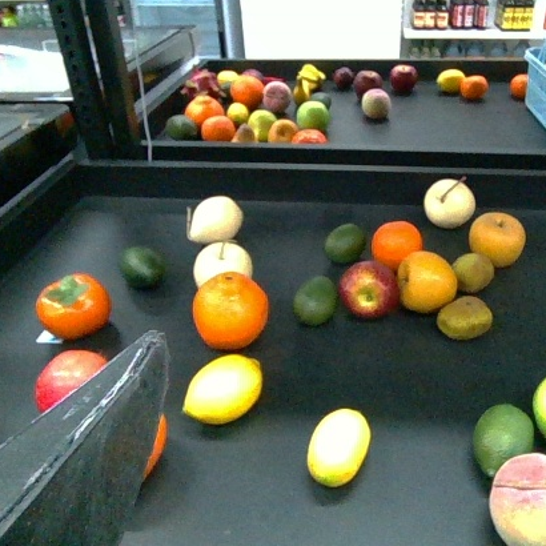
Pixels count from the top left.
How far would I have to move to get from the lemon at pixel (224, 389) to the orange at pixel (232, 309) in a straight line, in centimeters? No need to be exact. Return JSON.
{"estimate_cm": 11}

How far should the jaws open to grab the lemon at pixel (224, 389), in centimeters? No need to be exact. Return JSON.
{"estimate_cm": 8}

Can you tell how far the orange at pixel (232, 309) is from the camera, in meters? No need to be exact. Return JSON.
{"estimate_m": 0.66}

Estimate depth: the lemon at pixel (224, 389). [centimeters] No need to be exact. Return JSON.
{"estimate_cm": 58}

